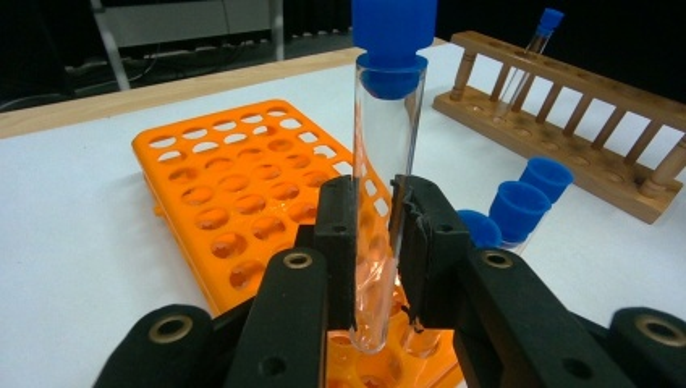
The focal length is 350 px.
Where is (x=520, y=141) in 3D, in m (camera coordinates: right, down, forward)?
(0.179, -0.054, 0.354)

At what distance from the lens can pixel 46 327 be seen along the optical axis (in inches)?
7.34

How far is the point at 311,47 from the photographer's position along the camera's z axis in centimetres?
230.1

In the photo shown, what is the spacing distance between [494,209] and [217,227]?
13.9 centimetres

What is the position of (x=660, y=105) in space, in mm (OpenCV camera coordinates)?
(245, -69, 269)

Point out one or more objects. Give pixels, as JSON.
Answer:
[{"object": "clear test tube", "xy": [387, 162]}]

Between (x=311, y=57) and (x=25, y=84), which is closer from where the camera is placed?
(x=311, y=57)

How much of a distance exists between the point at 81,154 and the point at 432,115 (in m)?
0.35

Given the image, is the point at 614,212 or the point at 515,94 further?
the point at 515,94

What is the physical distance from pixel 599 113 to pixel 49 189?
0.59 metres

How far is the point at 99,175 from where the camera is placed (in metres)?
0.28

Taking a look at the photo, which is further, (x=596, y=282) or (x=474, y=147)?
(x=474, y=147)

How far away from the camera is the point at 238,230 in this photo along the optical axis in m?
0.19

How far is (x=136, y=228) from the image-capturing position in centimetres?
24.3

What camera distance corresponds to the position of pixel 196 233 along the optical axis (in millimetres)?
182

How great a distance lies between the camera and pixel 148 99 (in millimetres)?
419

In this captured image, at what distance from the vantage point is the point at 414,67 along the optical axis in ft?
0.20

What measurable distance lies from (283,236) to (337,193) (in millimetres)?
99
